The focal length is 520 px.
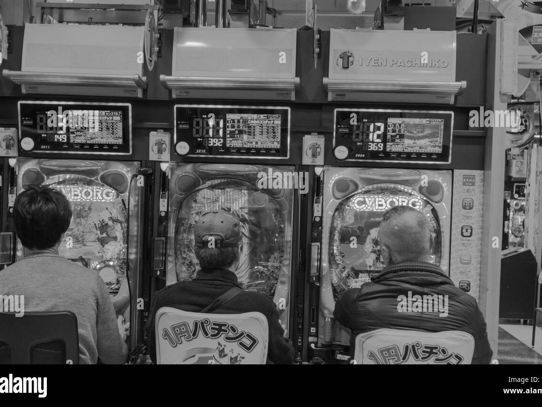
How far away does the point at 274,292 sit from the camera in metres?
3.48

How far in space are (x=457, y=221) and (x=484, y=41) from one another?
1250 mm

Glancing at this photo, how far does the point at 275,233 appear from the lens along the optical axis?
3494 millimetres

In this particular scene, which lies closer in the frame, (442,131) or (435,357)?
(435,357)

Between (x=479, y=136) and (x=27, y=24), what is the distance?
3.17m

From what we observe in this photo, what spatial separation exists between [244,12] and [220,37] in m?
0.31

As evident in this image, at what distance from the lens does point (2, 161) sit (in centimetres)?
369

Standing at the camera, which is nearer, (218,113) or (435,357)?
(435,357)

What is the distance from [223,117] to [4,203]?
1636 mm

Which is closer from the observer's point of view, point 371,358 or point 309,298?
point 371,358

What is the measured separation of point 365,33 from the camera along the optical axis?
343 cm

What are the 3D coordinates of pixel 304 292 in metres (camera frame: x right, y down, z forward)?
(0.23, 0.61, 3.56)

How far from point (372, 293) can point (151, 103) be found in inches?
92.1

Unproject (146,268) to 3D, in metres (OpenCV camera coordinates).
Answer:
(-0.85, 0.45, 3.60)

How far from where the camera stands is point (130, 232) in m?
3.54

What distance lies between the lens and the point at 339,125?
11.5 ft

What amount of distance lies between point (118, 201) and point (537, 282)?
579 centimetres

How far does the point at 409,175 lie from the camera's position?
3.47 meters

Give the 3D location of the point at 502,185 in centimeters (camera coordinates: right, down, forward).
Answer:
(156, -12, 348)

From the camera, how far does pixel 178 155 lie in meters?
3.59

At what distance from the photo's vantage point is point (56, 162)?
141 inches
